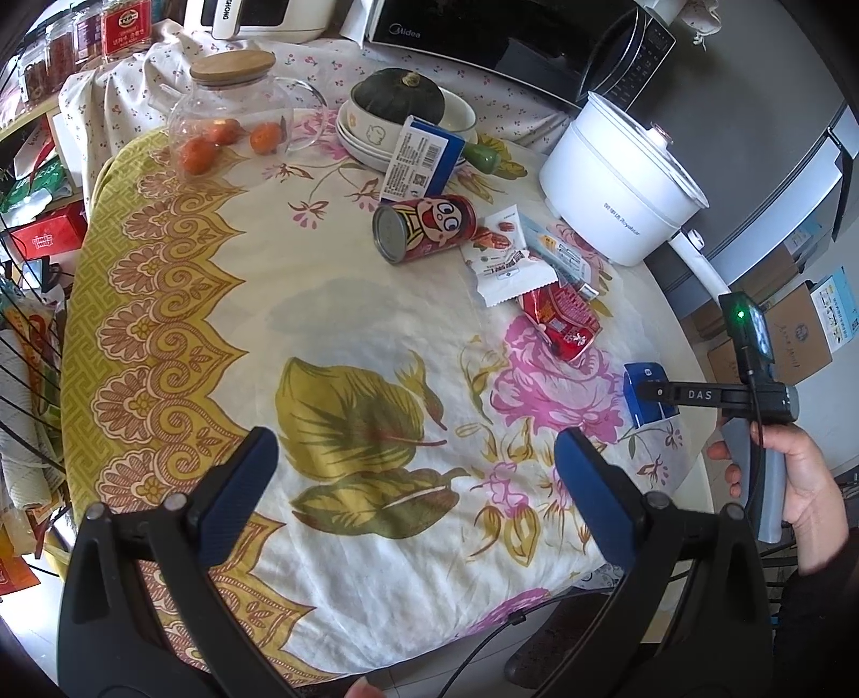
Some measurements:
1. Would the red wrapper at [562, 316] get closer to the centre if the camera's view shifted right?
Yes
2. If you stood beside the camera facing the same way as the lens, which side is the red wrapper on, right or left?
Right
